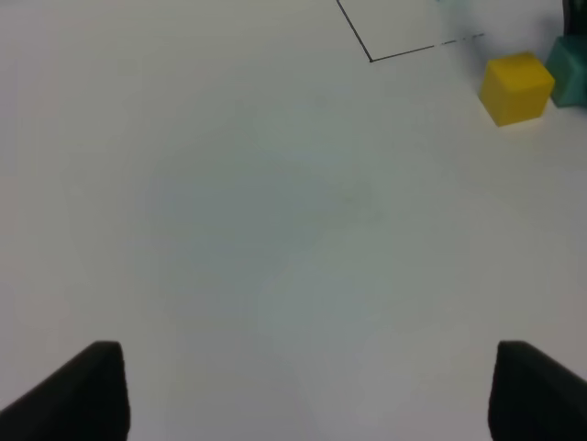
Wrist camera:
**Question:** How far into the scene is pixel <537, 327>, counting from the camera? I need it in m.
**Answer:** Depth: 0.280m.

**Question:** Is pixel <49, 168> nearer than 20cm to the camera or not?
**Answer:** Nope

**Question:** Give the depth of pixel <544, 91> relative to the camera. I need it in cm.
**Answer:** 36.2cm from the camera.

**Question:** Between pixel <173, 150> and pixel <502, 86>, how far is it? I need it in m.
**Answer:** approx 0.223m

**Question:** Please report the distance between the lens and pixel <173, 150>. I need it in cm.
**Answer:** Its depth is about 38.5cm.

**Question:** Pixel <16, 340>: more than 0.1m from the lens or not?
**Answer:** Yep

